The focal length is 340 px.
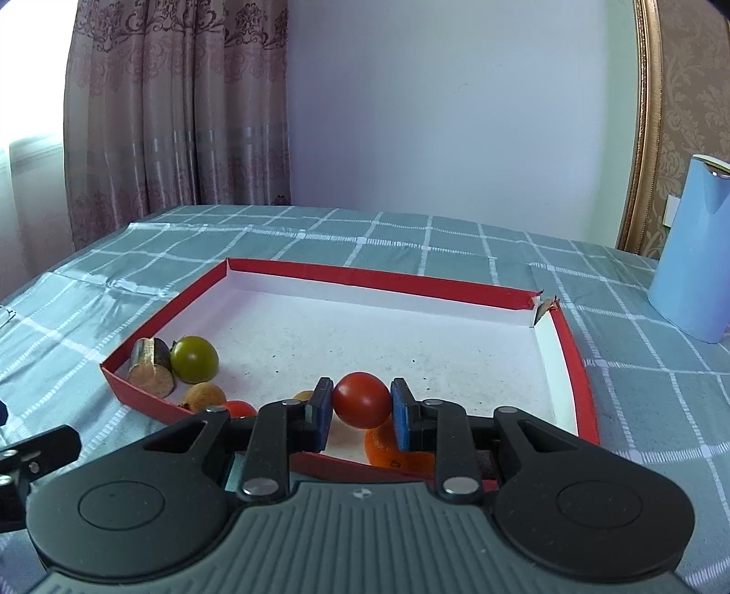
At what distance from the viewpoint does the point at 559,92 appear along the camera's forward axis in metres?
0.731

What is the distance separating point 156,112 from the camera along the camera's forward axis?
0.699 meters

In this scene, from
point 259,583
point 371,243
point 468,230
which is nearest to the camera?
point 259,583

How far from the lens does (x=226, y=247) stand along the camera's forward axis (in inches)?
17.79

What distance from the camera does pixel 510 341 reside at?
27.4cm

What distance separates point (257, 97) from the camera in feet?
3.493

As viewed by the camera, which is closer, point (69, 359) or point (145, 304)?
point (69, 359)

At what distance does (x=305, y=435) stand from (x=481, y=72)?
3.627 feet

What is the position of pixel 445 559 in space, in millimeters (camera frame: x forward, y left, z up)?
(40, -13, -38)

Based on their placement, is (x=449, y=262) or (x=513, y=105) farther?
(x=513, y=105)

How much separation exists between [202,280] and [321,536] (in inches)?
11.74

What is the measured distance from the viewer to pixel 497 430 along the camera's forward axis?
83 mm

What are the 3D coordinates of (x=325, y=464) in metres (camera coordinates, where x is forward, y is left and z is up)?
(0.149, 0.017, -0.076)

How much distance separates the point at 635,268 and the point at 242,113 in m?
1.249

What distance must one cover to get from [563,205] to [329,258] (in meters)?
0.837

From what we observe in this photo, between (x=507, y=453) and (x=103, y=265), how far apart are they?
0.548 m

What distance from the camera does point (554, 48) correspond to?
66.9 cm

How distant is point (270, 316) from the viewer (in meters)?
0.301

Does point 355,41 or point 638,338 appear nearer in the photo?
point 638,338

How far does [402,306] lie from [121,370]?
0.797ft

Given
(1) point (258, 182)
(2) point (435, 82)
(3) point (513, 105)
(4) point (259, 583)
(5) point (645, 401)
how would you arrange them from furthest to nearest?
(1) point (258, 182)
(2) point (435, 82)
(3) point (513, 105)
(5) point (645, 401)
(4) point (259, 583)

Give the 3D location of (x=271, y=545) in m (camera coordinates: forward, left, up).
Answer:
(0.042, 0.014, -0.037)

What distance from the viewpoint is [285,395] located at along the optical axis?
0.221 m
